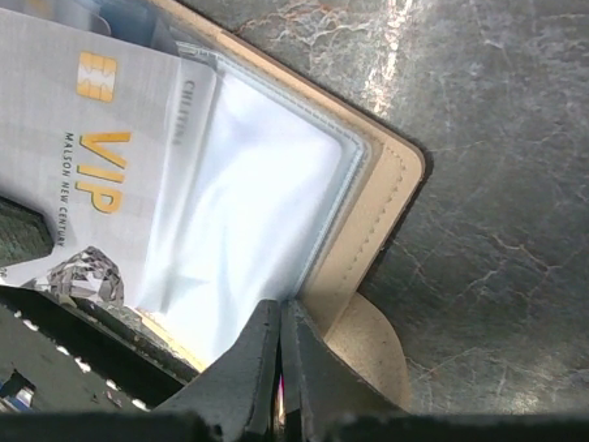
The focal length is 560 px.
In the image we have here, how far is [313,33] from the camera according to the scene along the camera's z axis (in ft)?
0.404

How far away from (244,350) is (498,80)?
69 millimetres

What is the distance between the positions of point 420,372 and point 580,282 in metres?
0.046

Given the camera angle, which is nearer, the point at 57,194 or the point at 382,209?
the point at 382,209

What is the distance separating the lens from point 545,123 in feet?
0.344

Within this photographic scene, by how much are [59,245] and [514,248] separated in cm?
12.4

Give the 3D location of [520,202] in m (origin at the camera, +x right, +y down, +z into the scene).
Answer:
(0.045, -0.004, 0.112)

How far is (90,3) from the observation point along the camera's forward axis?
0.493 ft

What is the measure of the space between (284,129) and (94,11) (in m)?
0.064

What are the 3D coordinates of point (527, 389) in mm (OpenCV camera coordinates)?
(52, 38, 126)

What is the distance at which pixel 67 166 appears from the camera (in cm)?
14.8

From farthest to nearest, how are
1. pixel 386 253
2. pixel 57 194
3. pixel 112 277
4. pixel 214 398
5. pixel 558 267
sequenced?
pixel 112 277, pixel 57 194, pixel 386 253, pixel 558 267, pixel 214 398

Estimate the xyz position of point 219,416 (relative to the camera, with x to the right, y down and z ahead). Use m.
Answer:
(-0.010, 0.026, 0.074)

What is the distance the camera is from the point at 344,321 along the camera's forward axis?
5.66 inches

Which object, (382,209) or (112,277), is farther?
(112,277)

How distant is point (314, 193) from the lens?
133mm

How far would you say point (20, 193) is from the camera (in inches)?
5.97

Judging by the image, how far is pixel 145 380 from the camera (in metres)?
0.219

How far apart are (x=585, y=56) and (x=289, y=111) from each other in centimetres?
6.1

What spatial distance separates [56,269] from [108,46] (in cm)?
7.2

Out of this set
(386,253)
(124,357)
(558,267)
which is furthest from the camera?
(124,357)

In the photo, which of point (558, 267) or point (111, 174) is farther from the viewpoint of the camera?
point (111, 174)

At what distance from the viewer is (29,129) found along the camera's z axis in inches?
5.52
